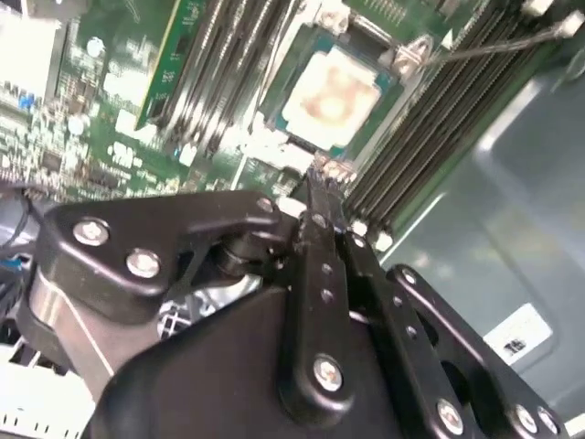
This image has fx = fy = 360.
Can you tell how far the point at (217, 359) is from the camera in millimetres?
62 mm
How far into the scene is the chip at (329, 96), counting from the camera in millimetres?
194 mm
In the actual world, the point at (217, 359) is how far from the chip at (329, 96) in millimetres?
163 mm
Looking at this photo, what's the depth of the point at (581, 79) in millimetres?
175 mm
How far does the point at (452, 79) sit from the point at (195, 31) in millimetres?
137 mm
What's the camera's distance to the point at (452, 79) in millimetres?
196 mm
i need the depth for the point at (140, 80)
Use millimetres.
195 mm
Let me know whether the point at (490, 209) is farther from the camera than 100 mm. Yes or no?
yes
